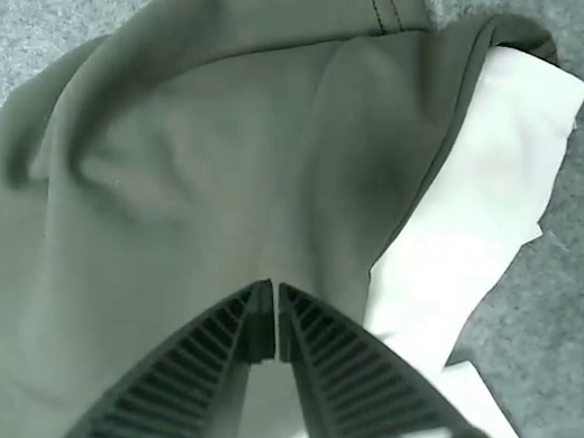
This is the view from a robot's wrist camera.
| distance camera to the olive shirt at (167, 162) | 17.2 centimeters |
| spatial distance the olive shirt at (167, 162) to the white shirt at (484, 195) | 11.1 centimeters |
| the white shirt at (484, 195) distance from lens | 17.9 centimeters |
